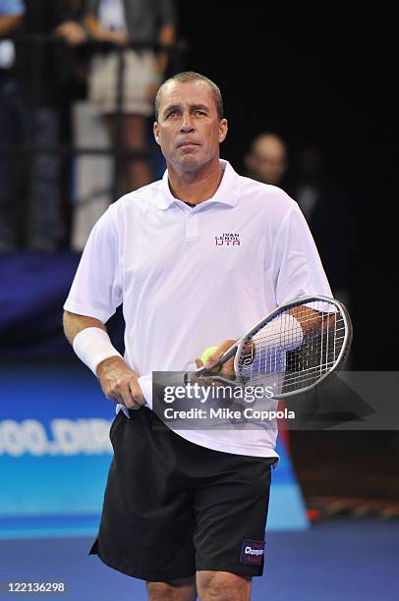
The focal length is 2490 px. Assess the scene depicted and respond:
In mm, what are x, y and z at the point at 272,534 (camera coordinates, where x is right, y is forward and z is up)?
(394, 13383, -1262)

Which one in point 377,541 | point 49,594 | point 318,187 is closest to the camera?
point 49,594

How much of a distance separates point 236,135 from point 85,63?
18.4 feet

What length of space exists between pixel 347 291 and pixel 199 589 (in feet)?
42.4

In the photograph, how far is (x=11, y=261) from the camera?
13641mm

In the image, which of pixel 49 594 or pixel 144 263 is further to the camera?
pixel 49 594

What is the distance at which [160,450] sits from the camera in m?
7.92

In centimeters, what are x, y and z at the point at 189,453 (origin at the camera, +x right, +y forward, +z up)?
(-3, 780, -48)

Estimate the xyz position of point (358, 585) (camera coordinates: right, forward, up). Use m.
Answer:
(0.73, 11.48, -1.32)

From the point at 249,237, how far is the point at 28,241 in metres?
6.27

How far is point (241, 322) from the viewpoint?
7.74 metres

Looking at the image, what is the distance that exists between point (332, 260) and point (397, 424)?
48.4 inches

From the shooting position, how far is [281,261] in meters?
7.80

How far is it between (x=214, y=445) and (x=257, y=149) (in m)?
8.14

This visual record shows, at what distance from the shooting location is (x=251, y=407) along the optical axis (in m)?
7.80

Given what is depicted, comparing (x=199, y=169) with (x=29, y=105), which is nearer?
(x=199, y=169)

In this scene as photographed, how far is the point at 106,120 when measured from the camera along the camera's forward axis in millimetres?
14359

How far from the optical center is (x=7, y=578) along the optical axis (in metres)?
11.5

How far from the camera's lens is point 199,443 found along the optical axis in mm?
7738

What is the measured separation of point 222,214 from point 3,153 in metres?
6.04

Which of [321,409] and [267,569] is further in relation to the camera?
[321,409]

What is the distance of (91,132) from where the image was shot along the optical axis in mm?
14414

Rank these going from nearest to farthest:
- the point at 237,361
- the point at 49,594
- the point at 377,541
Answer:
the point at 237,361 → the point at 49,594 → the point at 377,541
